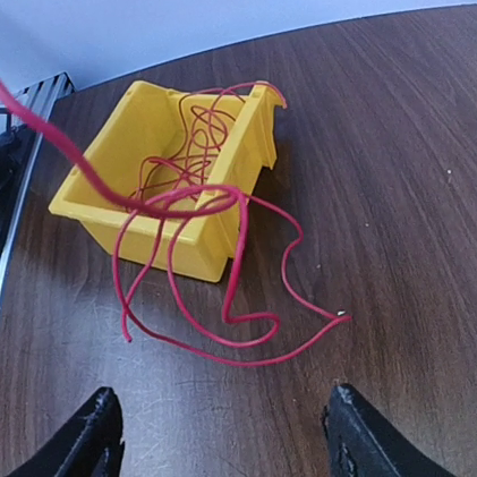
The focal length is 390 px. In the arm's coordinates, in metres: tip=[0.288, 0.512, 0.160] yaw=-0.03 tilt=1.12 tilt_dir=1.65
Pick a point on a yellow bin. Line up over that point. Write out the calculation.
Yellow bin: at (143, 128)
Where the gripper would land: (277, 441)
Gap right in the picture: about -0.087 m
Gap up in the picture: about 0.237 m
Picture right, in the arm's axes = (cos(yaw), sin(yaw)) = (cos(-0.03), sin(-0.03)) = (1.000, -0.030)
Picture up, in the arm's axes = (-sin(yaw), cos(yaw)) = (0.030, 1.000)
Move = gap right * picture right + gap up * picture up = -0.087 * (1.000, -0.030) + 0.237 * (0.030, 1.000) = (-0.080, 0.240) m
New position = tip + move = (0.288, 0.512) + (-0.080, 0.240) = (0.208, 0.752) m
Distance to move = sqrt((-0.080)^2 + 0.240^2) = 0.253 m
Lined up before the move (within 0.02 m)? 0.253 >= 0.02, so no
